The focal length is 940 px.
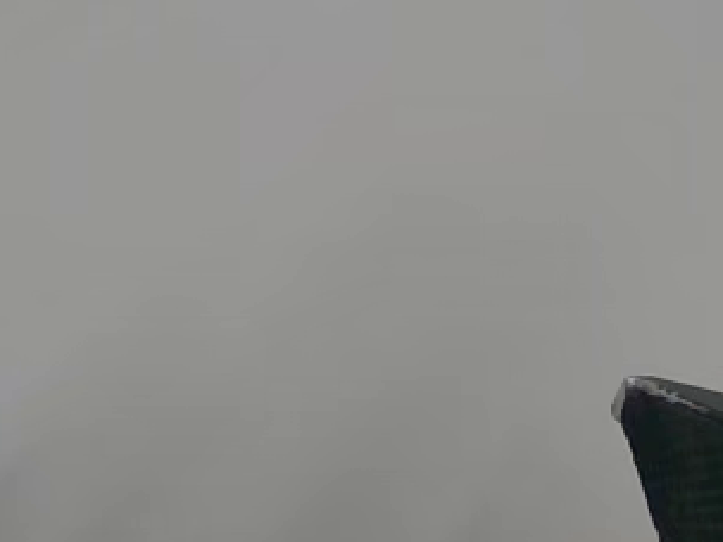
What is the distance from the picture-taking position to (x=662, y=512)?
0.314 ft

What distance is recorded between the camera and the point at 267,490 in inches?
5.18

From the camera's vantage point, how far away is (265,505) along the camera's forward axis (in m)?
0.130

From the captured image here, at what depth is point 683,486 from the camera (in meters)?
0.092
